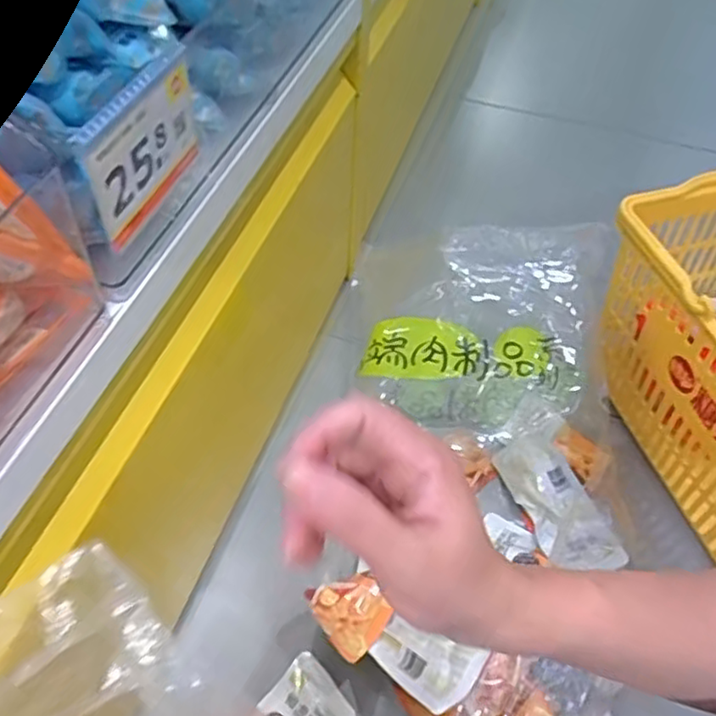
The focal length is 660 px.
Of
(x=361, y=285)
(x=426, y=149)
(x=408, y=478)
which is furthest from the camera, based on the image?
(x=426, y=149)

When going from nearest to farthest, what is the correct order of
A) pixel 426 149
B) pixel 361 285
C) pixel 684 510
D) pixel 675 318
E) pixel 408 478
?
pixel 408 478 < pixel 675 318 < pixel 684 510 < pixel 361 285 < pixel 426 149

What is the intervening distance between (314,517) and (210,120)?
30.3 cm

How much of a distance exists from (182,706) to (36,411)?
390 mm

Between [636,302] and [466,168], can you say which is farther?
[466,168]

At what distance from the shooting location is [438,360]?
67.6 cm

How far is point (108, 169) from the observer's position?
12.20 inches

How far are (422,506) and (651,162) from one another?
113.6 cm

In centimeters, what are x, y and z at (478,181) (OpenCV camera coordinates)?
(25.6, -37.3, 139.8)

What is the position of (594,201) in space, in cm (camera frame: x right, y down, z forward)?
(47.7, -31.6, 133.2)

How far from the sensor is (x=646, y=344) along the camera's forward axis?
0.682m

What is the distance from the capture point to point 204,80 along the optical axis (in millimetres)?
431

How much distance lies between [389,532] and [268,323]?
0.568 m

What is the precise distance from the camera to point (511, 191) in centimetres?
138.8

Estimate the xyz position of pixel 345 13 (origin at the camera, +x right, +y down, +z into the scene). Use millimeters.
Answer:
(-11, -316, 604)

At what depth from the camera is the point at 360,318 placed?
82.7cm

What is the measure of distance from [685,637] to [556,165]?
1.135 m

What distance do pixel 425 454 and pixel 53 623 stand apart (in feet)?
0.556

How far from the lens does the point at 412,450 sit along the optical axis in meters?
0.268

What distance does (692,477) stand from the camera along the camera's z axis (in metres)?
0.673

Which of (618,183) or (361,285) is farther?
(618,183)

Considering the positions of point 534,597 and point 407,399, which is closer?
point 534,597

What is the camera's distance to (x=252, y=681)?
593 mm
